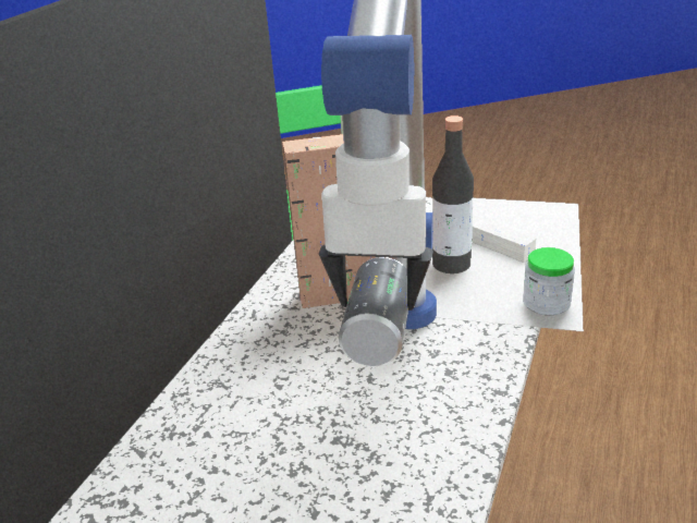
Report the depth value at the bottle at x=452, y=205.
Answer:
136 cm.
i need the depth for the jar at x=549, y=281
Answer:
126 cm.
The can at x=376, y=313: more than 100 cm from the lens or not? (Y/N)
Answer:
N.
